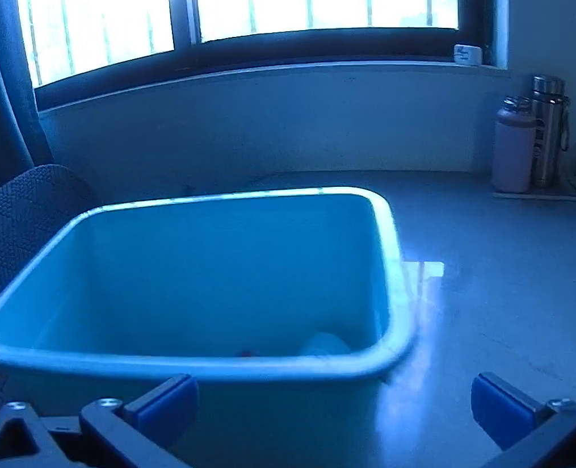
Camera distance of the spot at pixel (539,327)? (in inches)
about 16.7 inches
Checking: how far is the spot at pixel (539,327) from the spot at pixel (258,234)? (in inches)
about 13.4 inches
How far is the spot at pixel (131,42) away from the spot at pixel (492,161)? (in inches)
about 38.0 inches
Tell me how far into the scene the spot at pixel (131,42) sits, measured from the camera. (in inches)
about 40.0 inches
Are the camera and the spot at pixel (258,234) separated by more than 7 inches? Yes or no?
yes
Report the depth value at the spot at pixel (314,373). (in inches)
about 7.5 inches
Depth reading at the spot at pixel (290,226)? (in inches)
about 15.6 inches
Which is further off, the spot at pixel (492,161) or the spot at pixel (100,362)?
the spot at pixel (492,161)
